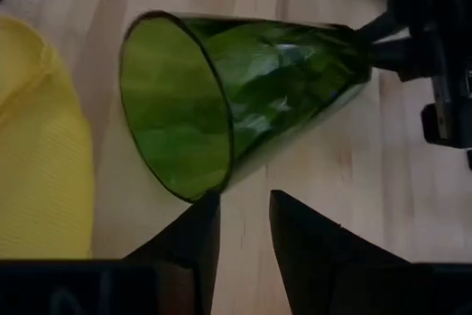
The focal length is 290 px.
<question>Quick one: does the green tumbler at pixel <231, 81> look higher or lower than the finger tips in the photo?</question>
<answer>In the photo, the green tumbler at pixel <231, 81> appears higher than the finger tips.</answer>
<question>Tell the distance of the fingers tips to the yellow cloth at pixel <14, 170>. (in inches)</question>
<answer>My estimate: 3.7 inches.</answer>
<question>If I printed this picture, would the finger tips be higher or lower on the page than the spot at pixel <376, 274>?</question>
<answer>In the picture, the finger tips appear higher than the spot at pixel <376, 274>.</answer>
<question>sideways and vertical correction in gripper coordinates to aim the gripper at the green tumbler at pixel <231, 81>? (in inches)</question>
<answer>Shift 0.3 inches to the left and 1.7 inches up.</answer>
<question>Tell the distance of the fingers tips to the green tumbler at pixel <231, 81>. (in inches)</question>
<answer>My estimate: 1.9 inches.</answer>
